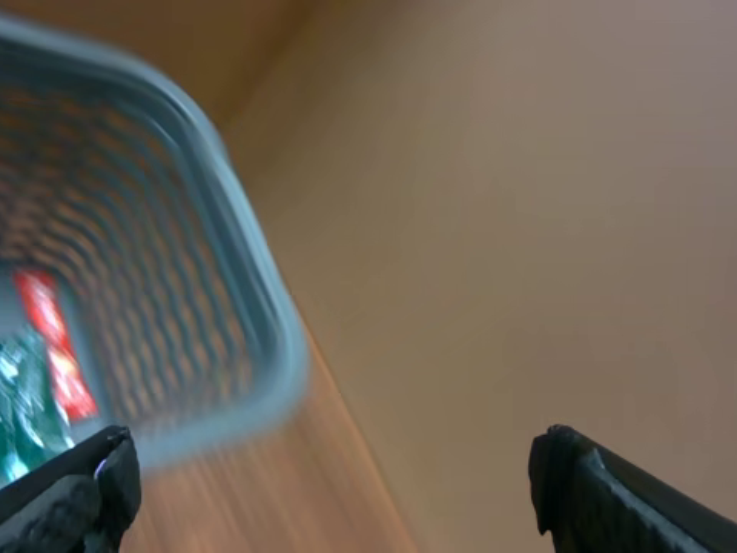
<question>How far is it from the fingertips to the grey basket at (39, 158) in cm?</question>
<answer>I estimate 40.7 cm.</answer>
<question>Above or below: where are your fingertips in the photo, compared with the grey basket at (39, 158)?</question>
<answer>The fingertips appear below the grey basket at (39, 158) in the photo.</answer>
